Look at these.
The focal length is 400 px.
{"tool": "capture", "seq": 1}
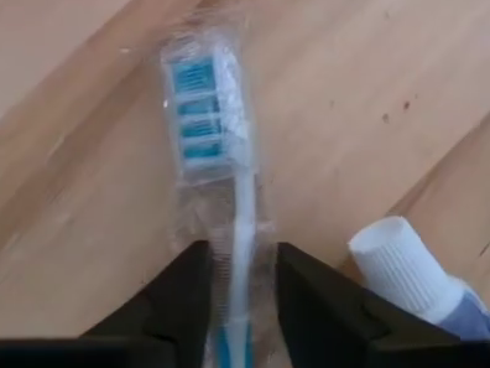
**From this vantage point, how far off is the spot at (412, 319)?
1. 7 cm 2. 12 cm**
1.

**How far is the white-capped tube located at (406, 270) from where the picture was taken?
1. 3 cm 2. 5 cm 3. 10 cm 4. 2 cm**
3.

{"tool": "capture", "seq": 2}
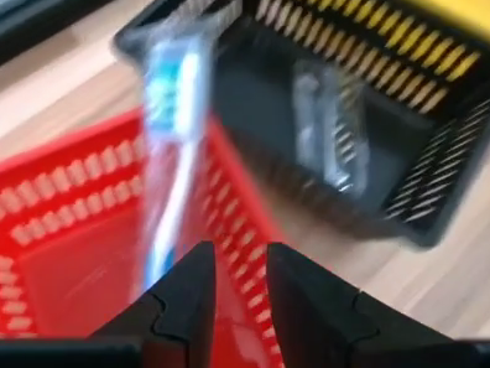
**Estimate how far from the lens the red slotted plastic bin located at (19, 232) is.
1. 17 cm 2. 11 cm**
1.

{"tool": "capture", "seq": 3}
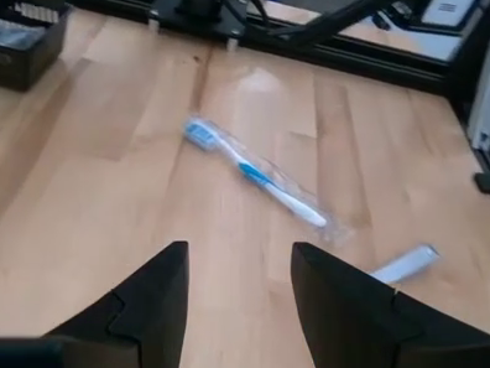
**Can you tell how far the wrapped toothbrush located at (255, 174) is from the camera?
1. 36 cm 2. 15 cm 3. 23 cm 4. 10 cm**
1.

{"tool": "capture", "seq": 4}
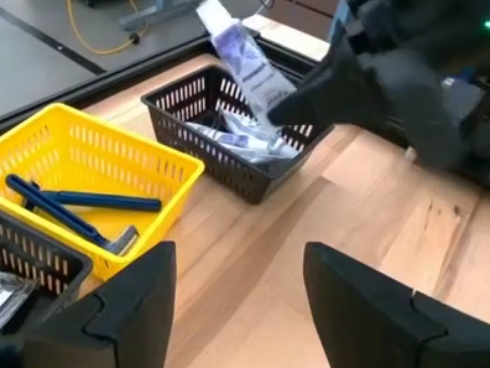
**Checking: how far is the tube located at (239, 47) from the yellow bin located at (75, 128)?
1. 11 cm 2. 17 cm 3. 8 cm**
2.

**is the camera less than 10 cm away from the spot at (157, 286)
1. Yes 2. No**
1.

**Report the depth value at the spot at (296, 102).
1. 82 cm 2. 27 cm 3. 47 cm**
2.

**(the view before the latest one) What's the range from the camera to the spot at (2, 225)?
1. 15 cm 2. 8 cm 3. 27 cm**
3.

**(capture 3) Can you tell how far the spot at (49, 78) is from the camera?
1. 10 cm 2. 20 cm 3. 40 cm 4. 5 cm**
3.

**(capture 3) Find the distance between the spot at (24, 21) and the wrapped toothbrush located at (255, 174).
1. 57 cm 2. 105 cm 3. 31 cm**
3.

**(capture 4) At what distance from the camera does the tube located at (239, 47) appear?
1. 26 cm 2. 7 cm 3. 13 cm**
1.

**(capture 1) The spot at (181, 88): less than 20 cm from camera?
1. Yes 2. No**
1.

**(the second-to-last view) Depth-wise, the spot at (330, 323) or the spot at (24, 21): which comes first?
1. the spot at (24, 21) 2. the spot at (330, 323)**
2.

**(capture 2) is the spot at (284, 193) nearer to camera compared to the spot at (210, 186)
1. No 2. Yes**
1.

